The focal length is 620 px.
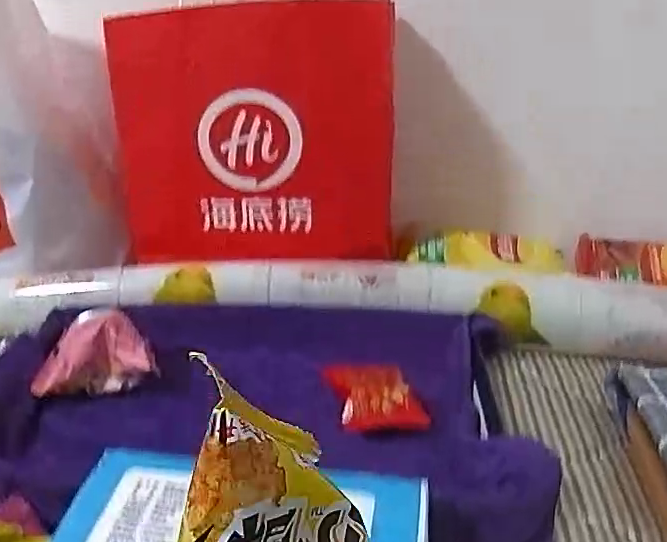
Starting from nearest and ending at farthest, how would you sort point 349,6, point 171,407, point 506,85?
point 171,407 → point 349,6 → point 506,85

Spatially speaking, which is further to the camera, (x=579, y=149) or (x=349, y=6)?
(x=579, y=149)

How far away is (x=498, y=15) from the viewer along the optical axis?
536mm

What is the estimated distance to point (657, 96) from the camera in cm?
54.8

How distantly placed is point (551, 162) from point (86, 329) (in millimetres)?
455

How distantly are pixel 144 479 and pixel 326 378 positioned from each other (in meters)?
0.185

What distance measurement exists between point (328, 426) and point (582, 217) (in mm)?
384

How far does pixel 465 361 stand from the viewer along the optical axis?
0.416 m

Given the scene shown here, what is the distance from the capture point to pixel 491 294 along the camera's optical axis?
468mm

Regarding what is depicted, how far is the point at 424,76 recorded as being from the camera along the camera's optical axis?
567mm

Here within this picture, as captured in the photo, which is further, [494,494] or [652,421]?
[652,421]

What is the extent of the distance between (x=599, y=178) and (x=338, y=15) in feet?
1.032

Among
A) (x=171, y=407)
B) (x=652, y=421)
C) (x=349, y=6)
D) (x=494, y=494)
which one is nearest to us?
(x=494, y=494)

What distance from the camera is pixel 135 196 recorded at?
1.698 feet

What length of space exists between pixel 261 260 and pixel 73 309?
0.164 meters

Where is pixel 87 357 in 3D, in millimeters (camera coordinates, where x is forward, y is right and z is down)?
(401, -170, 54)

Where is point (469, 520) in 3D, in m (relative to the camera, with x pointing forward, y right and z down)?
(0.278, 0.068, 0.118)

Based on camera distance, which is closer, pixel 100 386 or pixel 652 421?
pixel 652 421

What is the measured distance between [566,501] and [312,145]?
319 millimetres

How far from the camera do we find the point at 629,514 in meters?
0.316

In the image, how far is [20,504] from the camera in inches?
11.05

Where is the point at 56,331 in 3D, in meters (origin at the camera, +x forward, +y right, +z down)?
(0.446, -0.215, 0.039)

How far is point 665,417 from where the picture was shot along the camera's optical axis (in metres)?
0.343
